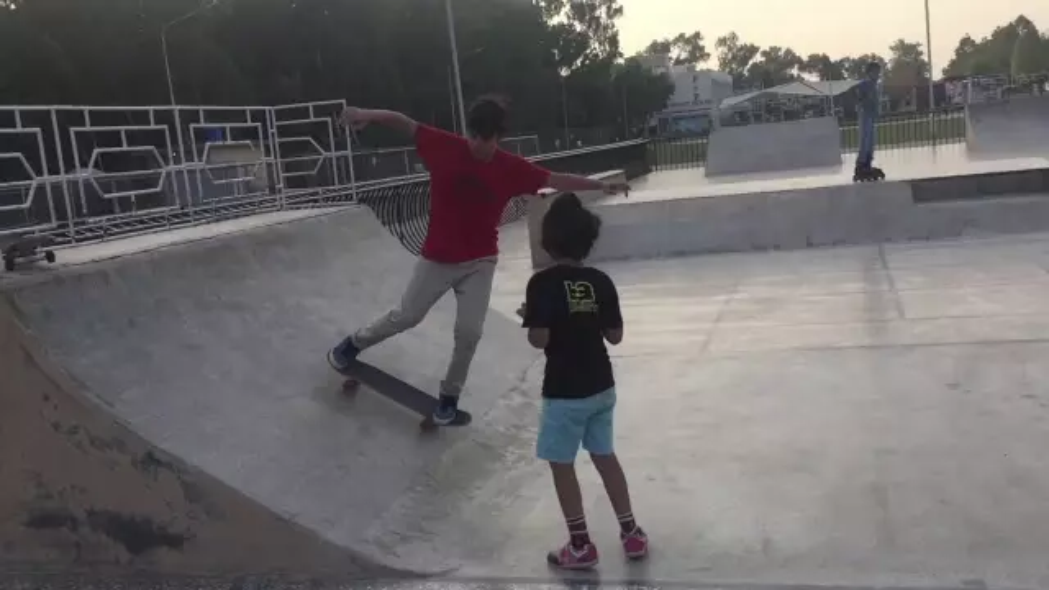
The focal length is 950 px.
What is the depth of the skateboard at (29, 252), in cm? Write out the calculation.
Edge pixels: (2, 259), (53, 249)
True span: about 26.3 cm
Span in the image = sqrt((53 - 2)^2 + (259 - 249)^2) = 52 px
Depth = focal length * true span / span in the image = 950 * 26.3 / 52 = 480.5 cm
